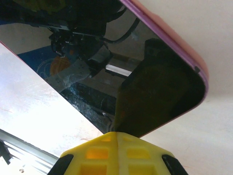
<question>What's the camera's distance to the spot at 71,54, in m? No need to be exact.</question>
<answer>It's roughly 0.08 m from the lens.</answer>
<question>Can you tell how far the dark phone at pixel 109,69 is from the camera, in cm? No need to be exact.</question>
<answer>It's 8 cm away.</answer>
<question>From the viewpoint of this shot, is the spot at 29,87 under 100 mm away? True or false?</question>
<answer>false</answer>
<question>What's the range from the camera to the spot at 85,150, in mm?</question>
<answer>The spot at 85,150 sits about 69 mm away.</answer>
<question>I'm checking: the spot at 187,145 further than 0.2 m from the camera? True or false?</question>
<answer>false</answer>
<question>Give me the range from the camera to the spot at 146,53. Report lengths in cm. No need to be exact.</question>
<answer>7 cm from the camera.</answer>
